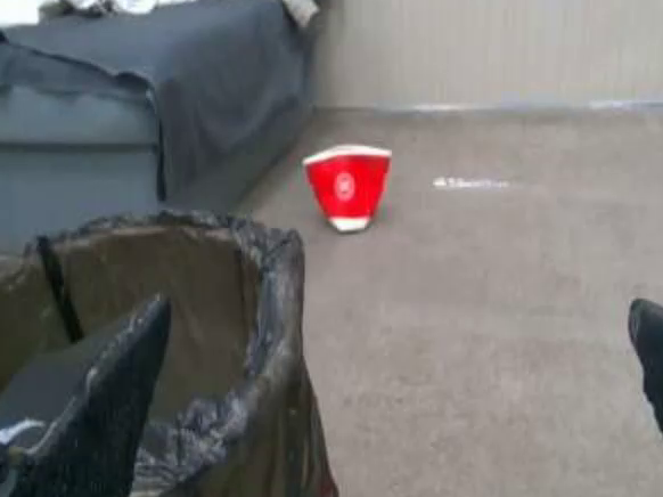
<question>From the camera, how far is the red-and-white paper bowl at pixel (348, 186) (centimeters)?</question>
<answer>About 97.0 cm.</answer>
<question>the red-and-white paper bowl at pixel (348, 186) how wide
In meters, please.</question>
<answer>About 0.130 m.</answer>
